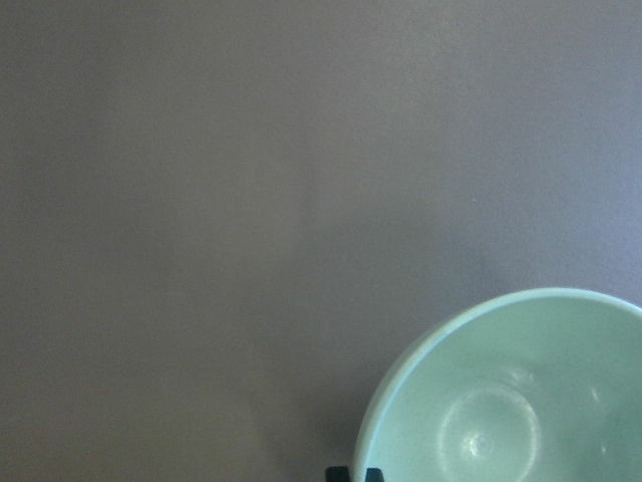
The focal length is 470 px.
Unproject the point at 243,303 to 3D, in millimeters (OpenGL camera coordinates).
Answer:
(-35, -27, -208)

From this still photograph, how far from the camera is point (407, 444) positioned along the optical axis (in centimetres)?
18.9

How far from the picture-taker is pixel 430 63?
0.774 feet

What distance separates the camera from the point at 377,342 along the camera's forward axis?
0.217 meters

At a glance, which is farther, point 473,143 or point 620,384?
point 473,143

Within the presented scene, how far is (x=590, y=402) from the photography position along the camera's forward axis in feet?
0.620

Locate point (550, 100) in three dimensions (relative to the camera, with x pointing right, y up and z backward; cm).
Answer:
(12.1, 7.5, -24.6)

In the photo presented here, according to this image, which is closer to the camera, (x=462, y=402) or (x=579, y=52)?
(x=462, y=402)

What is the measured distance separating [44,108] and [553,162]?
0.804 feet

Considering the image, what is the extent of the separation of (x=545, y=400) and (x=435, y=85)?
0.509ft

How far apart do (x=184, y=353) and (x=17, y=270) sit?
77mm

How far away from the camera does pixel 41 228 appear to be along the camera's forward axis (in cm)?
19.7

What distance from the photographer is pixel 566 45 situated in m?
0.252

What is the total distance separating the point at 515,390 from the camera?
0.653 ft

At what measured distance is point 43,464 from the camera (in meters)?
0.188

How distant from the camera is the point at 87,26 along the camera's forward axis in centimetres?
20.9

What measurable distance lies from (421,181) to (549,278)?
82 mm

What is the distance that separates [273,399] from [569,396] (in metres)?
0.124

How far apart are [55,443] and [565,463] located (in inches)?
8.34

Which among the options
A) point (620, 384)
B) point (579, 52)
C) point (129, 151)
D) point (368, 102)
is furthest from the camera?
point (579, 52)

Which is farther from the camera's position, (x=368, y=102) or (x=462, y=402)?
(x=368, y=102)

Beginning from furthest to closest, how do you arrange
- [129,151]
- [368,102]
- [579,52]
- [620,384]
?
1. [579,52]
2. [368,102]
3. [129,151]
4. [620,384]

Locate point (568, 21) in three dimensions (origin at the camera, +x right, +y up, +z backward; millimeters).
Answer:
(135, 121, -253)
